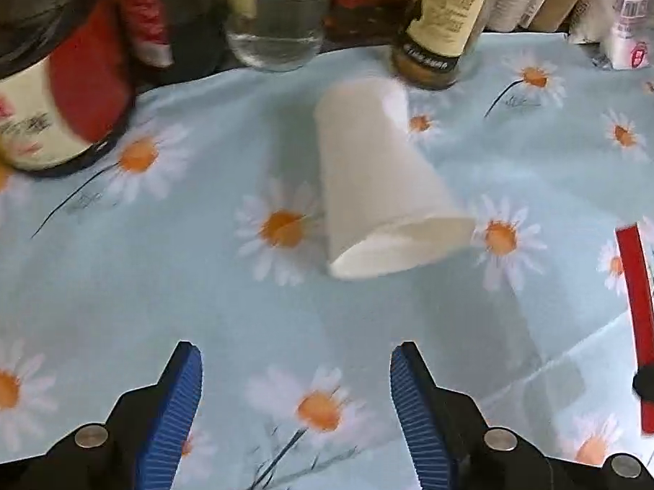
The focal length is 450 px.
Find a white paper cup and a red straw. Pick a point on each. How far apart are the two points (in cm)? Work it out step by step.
White paper cup: pixel (391, 214), depth ≈ 18.3 cm
Red straw: pixel (635, 272), depth ≈ 16.2 cm
Offset in the image plane ≈ 11.9 cm
Depth offset = 18.3 − 16.2 = 2.1 cm
Distance = √(offset in the image plane² + depth offset²) = √(11.9² + 2.1²) = 12.1 cm
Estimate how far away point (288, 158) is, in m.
0.26
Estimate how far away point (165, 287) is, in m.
0.23
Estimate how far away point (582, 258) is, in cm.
25.5
